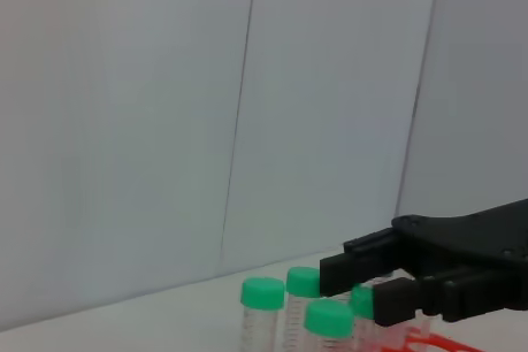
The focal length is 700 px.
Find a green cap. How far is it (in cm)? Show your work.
Pixel: (264, 295)
Endpoints: (242, 293), (284, 293)
Size in the image = 284 - 242 = 42 px
Actual size ≈ 2.0 cm
Distance = focal length × actual size / size in the image = 700 × 2.0 / 42 = 33.3 cm
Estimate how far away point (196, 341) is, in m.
0.557
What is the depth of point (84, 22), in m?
0.529
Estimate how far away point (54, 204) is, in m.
0.551
